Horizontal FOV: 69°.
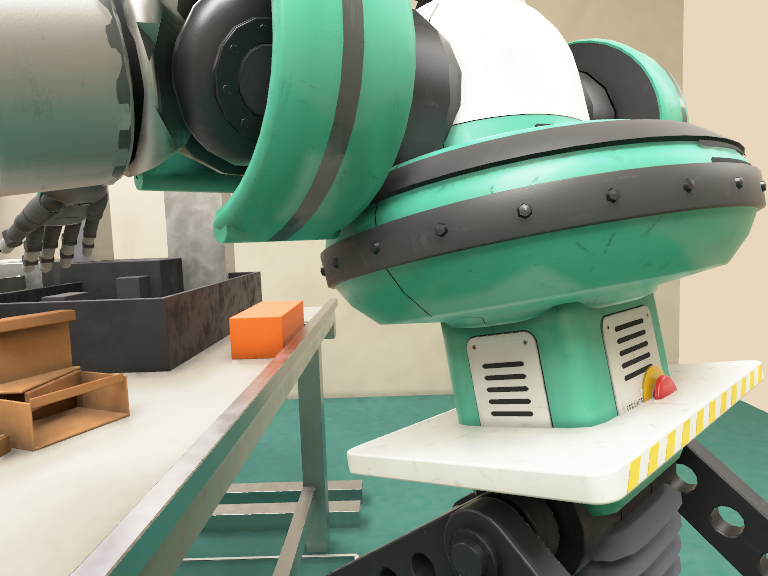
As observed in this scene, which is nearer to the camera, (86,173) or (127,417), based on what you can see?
(86,173)

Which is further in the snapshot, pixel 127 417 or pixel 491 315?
pixel 127 417

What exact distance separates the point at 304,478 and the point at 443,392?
1.831 m

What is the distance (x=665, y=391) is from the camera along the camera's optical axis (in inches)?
14.74

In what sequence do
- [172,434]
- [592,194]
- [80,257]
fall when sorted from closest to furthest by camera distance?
[592,194], [172,434], [80,257]

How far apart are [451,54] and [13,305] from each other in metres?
0.941

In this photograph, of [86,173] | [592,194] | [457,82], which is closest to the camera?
[86,173]

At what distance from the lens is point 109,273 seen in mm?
1498

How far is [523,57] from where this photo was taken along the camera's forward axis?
370 mm

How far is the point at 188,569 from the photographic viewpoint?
1723 mm

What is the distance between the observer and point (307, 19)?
227 millimetres

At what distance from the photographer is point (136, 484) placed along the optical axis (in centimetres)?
52.4

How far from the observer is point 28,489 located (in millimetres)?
521

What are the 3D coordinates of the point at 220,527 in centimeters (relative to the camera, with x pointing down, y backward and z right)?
(83.2, -194.0, -56.8)

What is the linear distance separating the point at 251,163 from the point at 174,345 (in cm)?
83.4

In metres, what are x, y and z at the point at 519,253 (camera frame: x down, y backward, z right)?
(-0.017, -0.275, 0.067)

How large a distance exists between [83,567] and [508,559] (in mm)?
260

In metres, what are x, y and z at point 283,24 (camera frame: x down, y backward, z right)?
(-0.106, -0.224, -0.040)

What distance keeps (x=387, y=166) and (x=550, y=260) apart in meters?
0.095

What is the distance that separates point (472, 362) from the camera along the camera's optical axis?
1.256 feet

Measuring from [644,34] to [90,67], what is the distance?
374.7 cm

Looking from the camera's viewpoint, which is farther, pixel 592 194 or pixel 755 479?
pixel 755 479

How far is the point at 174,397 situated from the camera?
0.814 meters
